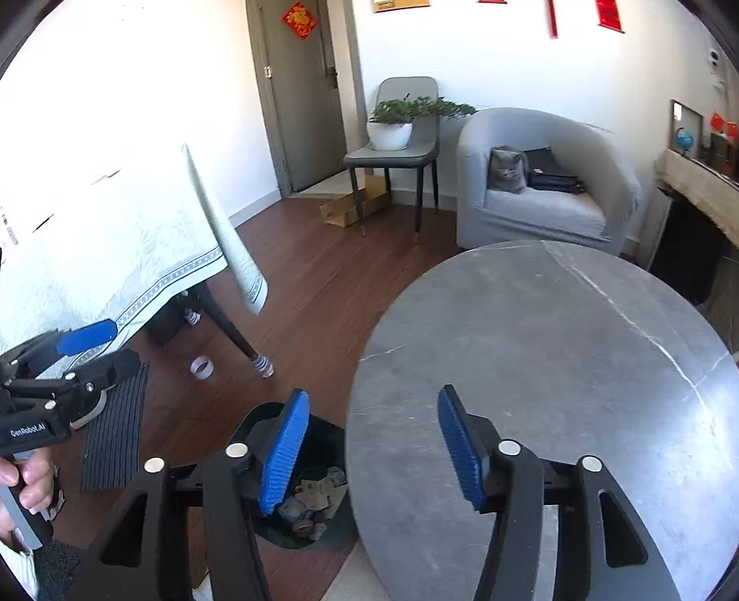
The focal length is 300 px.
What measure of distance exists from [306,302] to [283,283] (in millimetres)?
197

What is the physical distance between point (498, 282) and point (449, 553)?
0.850 ft

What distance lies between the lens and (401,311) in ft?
0.91

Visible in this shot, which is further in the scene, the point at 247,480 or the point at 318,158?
the point at 318,158

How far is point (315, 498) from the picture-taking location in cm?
54.2

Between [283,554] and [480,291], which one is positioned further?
[283,554]

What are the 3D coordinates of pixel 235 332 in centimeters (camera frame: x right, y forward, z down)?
(-37.3, 75.6, 8.7)

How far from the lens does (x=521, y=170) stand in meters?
0.85

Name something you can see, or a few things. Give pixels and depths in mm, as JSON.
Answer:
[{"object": "bin", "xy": [321, 432], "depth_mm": 500}, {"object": "round table", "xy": [540, 375], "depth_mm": 201}]

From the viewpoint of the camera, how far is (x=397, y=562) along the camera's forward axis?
4.54 inches

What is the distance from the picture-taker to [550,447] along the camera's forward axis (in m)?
0.15

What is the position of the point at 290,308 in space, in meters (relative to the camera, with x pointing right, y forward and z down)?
(-0.313, 1.137, 0.032)

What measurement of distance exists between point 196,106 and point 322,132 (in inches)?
48.22

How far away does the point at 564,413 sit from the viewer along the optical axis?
0.17 m

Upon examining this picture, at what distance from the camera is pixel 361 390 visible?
8.46 inches

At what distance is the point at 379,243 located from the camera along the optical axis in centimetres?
145.1

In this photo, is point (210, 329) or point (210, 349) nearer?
point (210, 349)

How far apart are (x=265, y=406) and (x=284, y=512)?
29.3 cm
